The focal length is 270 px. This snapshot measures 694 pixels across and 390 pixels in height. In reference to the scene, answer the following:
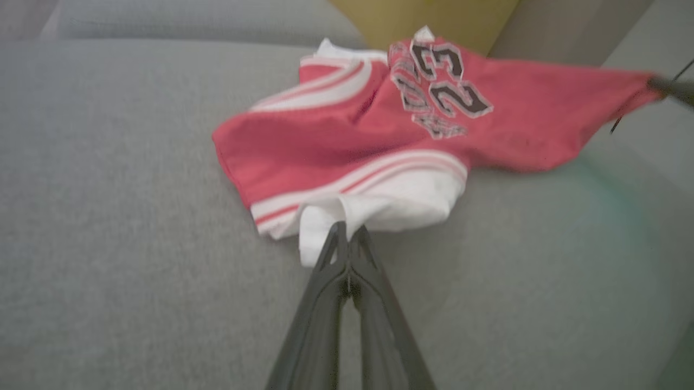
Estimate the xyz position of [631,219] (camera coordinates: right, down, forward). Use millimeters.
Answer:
(307, 14, 271)

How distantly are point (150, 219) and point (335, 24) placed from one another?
1.936 feet

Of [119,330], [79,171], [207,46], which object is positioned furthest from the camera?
[207,46]

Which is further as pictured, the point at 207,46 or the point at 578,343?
the point at 207,46

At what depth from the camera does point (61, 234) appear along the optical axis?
115mm

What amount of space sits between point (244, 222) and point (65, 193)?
9.0 centimetres

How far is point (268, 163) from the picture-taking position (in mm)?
157

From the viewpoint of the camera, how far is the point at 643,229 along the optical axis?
26.9 cm

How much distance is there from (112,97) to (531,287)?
0.318 m

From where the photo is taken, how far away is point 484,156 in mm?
217

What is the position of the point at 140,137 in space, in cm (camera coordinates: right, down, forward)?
(-12.9, -4.4, 16.2)

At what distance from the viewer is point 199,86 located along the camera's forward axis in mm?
212

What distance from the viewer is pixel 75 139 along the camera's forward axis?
0.149 meters

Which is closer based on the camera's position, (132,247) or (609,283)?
(132,247)

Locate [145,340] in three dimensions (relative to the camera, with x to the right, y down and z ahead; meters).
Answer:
(-0.081, 0.053, 0.102)

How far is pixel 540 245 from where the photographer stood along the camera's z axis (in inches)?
7.81

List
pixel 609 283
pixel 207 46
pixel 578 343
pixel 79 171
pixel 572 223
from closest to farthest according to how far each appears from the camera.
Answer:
1. pixel 79 171
2. pixel 578 343
3. pixel 609 283
4. pixel 572 223
5. pixel 207 46

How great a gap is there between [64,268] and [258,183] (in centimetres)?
9.2

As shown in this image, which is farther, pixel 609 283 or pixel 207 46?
pixel 207 46

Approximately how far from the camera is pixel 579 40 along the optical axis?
21.77 inches

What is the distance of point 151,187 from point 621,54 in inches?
41.67

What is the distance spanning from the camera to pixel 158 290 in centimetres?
11.3

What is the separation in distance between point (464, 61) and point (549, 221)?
0.201 metres
